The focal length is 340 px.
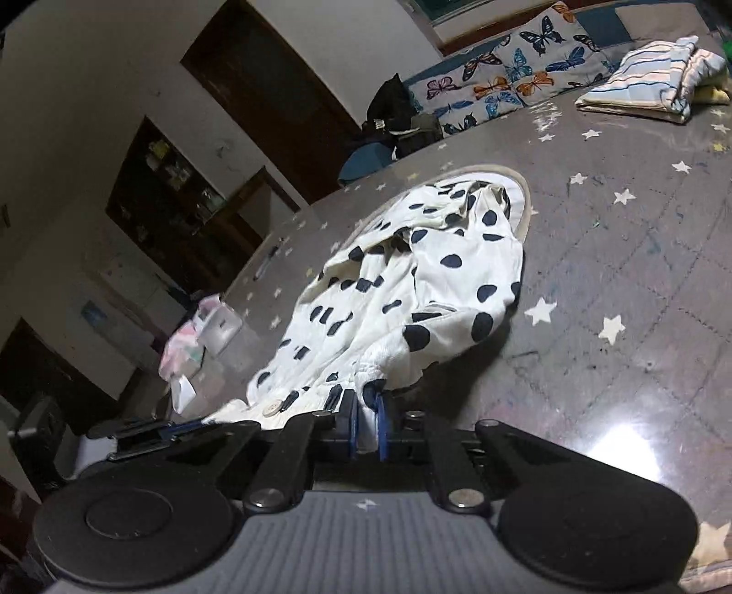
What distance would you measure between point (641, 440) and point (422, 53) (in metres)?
2.295

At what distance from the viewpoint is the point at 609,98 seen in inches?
11.96

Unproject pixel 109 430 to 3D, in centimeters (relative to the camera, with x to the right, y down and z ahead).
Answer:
(-28.1, 12.4, 27.5)

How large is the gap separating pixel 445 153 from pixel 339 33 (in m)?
1.903

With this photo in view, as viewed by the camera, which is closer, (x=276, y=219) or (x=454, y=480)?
(x=454, y=480)

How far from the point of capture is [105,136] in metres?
2.743

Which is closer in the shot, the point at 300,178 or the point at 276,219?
the point at 300,178

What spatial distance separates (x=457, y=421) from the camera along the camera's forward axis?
8.79 inches

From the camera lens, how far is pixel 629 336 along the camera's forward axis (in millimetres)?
174

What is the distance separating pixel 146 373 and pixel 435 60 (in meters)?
4.889

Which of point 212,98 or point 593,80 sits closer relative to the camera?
point 593,80

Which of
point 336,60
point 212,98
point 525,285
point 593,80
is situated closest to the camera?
point 525,285

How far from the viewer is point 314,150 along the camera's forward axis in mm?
2564

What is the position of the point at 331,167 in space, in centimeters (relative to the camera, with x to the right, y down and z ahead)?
(-30.0, -124.8, 264.1)

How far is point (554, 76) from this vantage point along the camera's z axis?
1.201m

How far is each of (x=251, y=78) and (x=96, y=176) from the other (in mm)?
3066

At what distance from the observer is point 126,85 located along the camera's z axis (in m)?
2.183

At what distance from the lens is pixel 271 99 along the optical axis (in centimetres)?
227.6

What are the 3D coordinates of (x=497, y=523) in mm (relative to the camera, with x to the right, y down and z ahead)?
(23, 37, 49)

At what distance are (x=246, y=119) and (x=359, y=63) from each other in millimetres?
1124

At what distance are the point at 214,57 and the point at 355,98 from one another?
1.347m

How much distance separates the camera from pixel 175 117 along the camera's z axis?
8.131 ft

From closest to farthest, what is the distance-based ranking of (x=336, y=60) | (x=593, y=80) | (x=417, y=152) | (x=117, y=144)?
(x=417, y=152) < (x=593, y=80) < (x=336, y=60) < (x=117, y=144)
